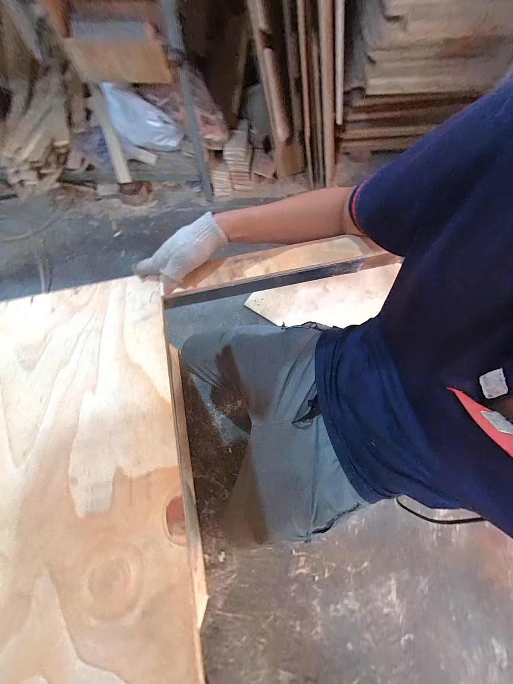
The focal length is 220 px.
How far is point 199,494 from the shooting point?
0.655m

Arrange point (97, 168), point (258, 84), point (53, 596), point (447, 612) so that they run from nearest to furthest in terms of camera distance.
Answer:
point (53, 596) → point (447, 612) → point (97, 168) → point (258, 84)

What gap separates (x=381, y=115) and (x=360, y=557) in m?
1.482

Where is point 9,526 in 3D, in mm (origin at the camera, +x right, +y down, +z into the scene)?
(-294, 220, 265)

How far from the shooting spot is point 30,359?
1.080ft

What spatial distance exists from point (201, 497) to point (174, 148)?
121.3 centimetres

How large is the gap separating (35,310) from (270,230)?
1.295 ft

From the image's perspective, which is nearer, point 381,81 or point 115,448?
point 115,448

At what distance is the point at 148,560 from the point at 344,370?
0.382 m

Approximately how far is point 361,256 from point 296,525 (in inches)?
20.64

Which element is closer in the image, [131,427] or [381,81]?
[131,427]

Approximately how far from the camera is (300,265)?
1.207 ft

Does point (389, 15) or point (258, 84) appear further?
point (258, 84)

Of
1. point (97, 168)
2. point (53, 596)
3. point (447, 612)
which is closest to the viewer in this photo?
point (53, 596)

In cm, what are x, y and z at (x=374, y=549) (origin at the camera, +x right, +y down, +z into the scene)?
(32.5, 57.0, 61.2)

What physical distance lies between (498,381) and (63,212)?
1425mm

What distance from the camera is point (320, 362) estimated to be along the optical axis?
0.456 m

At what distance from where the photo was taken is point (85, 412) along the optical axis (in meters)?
0.305

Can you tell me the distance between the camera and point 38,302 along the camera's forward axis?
356 mm

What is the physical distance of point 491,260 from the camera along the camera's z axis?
176 millimetres

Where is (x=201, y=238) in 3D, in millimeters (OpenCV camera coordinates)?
(-80, -150, 322)

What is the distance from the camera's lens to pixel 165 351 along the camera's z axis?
0.330 metres

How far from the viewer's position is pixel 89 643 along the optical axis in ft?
0.773
